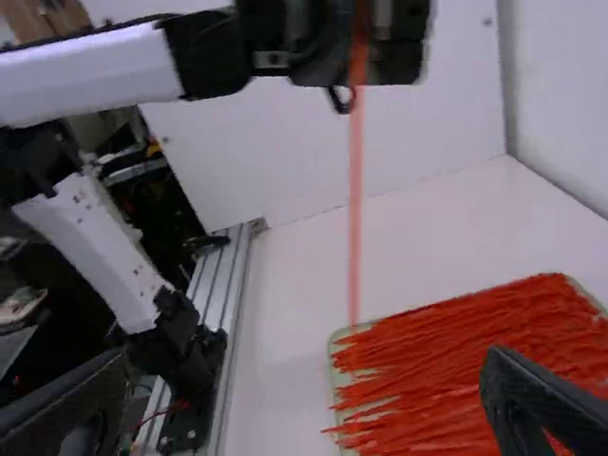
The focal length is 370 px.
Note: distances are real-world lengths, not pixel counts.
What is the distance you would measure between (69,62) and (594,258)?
0.70 metres

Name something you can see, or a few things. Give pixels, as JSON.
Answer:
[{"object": "tie", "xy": [356, 171]}]

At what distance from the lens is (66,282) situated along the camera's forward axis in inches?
59.67

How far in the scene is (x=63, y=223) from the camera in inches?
14.82

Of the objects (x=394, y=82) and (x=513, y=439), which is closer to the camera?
(x=513, y=439)

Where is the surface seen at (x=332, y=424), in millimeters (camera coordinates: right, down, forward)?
(36, 247, 477)

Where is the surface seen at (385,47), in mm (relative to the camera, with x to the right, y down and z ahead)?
(40, -91, 184)

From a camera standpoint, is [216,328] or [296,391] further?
[216,328]

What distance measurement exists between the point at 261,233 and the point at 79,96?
67.9 cm

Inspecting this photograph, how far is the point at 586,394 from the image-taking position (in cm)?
6.7

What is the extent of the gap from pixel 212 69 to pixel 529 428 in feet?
0.88

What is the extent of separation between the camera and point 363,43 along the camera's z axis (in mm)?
172

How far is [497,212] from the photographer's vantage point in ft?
2.39

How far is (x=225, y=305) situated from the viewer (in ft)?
2.31

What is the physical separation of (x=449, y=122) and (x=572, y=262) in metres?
0.42

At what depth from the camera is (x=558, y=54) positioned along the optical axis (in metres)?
0.66

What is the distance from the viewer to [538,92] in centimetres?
74.9

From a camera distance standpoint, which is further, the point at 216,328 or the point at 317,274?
the point at 317,274
